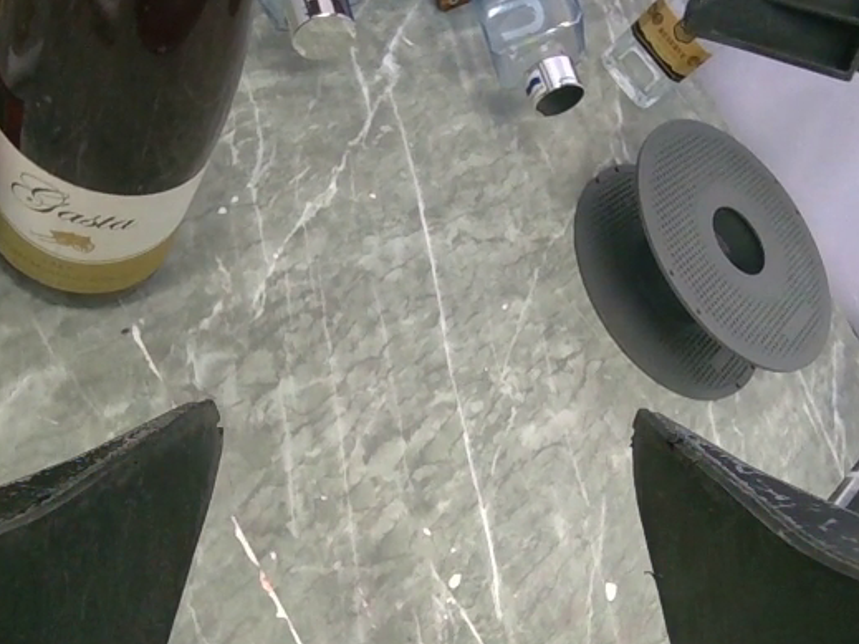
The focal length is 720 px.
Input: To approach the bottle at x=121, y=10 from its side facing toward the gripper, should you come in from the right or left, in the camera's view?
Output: right
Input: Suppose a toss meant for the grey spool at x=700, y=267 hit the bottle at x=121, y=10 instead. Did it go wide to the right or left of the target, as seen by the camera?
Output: left
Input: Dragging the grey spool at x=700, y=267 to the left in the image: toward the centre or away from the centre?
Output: toward the centre
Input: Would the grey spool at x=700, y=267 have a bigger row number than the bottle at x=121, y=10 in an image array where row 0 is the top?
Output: yes
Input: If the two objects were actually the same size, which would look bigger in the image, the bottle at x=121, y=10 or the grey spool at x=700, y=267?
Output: the bottle
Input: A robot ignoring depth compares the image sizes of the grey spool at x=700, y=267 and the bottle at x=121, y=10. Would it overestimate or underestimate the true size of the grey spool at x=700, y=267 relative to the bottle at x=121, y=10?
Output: underestimate
